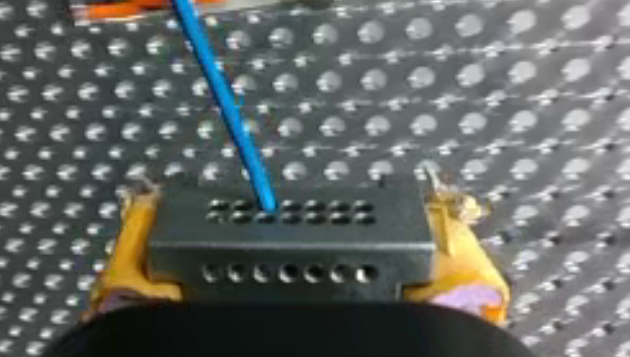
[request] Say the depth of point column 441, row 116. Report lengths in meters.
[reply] Around 0.352 m.
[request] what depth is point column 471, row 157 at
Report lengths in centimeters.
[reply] Around 35.3 cm.
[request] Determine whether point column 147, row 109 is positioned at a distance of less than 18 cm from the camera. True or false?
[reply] False.
